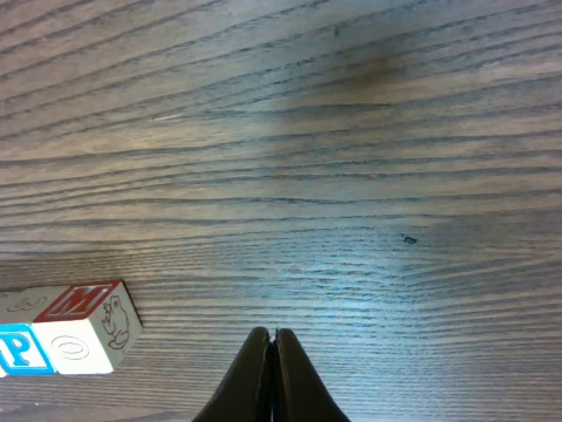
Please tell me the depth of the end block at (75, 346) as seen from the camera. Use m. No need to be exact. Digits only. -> 0.16
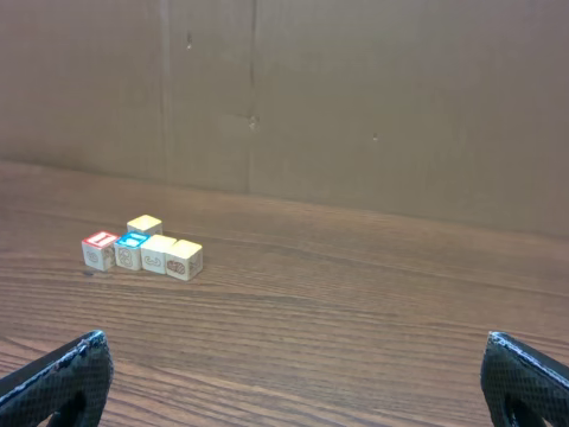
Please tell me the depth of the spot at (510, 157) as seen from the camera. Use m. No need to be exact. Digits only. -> 0.55
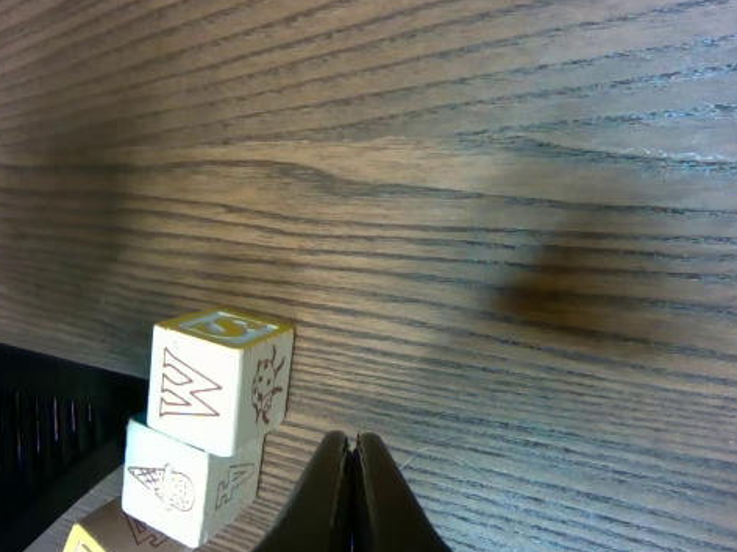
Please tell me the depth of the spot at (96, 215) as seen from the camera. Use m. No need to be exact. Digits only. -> 0.18
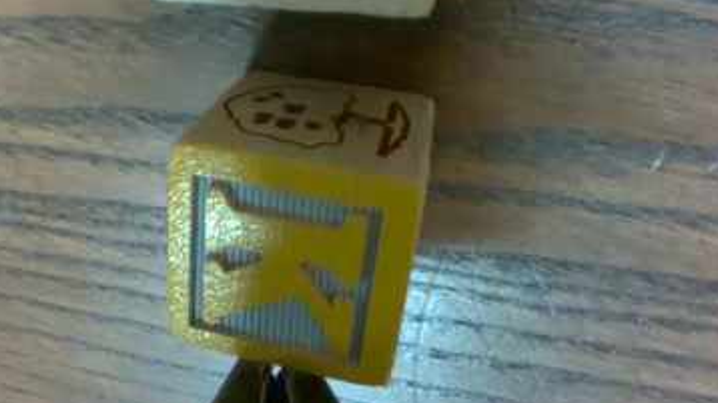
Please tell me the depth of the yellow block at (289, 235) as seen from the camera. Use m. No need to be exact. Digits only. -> 0.08
